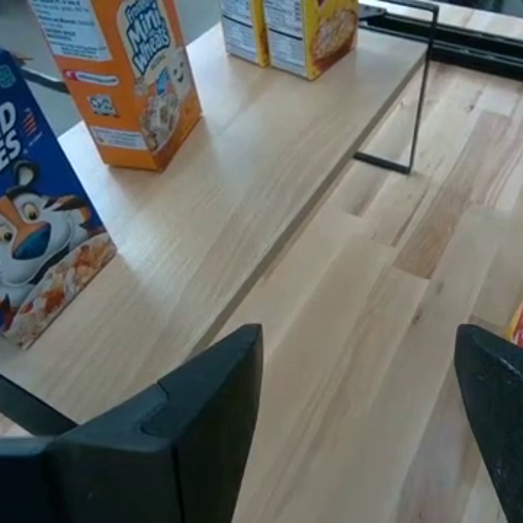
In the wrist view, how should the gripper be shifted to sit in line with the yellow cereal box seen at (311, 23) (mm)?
left: 20mm, up: 105mm
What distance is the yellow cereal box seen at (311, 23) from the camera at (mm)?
348mm
